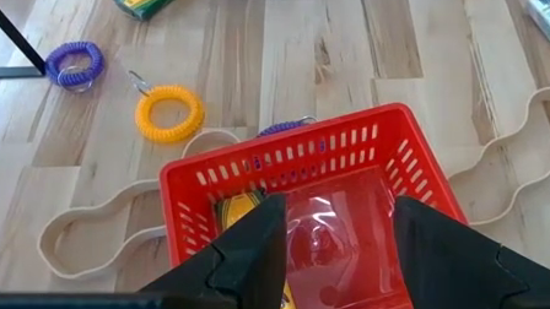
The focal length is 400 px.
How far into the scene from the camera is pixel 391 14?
0.349 m

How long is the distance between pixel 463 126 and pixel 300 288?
0.556 ft

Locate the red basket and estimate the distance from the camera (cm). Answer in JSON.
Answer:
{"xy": [275, 164], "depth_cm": 25.4}

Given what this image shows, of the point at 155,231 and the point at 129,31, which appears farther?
the point at 129,31

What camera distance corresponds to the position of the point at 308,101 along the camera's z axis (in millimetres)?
314

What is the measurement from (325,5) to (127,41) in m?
0.182

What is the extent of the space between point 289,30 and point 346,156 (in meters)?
0.146

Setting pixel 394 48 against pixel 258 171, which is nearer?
pixel 258 171

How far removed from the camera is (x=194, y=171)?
0.238 metres

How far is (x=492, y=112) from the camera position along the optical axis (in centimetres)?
29.3

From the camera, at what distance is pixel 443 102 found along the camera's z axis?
30.1cm

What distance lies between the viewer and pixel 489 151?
0.279 meters

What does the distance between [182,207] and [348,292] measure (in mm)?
113

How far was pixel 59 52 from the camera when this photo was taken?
0.352 meters

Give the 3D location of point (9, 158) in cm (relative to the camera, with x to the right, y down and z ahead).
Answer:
(-20.2, 0.3, 31.5)

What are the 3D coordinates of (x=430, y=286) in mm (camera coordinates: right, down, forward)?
(33, 28, 81)

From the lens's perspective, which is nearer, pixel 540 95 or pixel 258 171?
pixel 258 171

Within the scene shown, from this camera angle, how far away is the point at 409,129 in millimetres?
231
